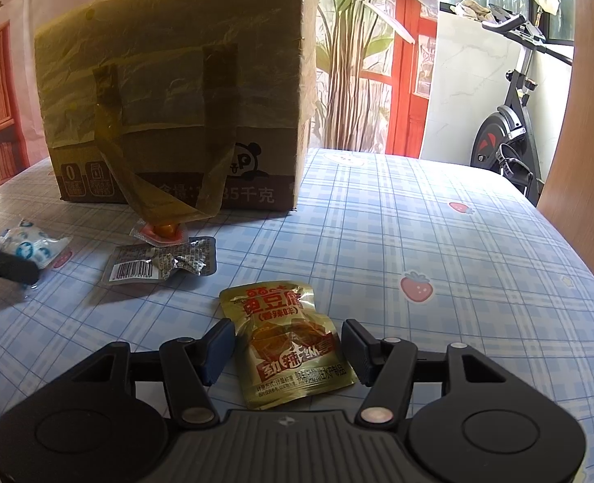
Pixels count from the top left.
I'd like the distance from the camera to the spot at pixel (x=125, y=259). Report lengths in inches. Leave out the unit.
8.1

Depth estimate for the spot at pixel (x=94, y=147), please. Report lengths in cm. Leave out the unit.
25.4

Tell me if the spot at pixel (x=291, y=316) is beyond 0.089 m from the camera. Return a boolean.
true

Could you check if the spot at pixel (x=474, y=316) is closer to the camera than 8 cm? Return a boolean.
false

